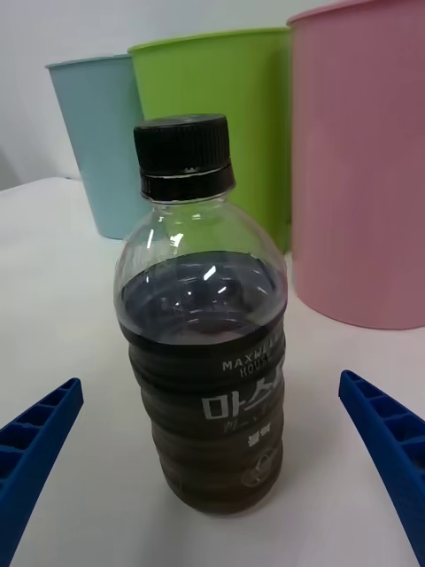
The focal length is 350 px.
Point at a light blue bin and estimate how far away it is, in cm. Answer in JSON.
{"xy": [99, 143], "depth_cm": 43.2}
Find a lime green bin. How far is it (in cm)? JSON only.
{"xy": [252, 115], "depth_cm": 31.0}
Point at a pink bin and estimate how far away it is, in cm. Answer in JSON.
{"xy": [363, 168], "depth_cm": 23.3}
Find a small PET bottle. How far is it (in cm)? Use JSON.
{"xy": [205, 337], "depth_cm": 11.4}
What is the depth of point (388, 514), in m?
0.172
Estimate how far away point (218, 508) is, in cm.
17.2
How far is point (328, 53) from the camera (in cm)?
21.4
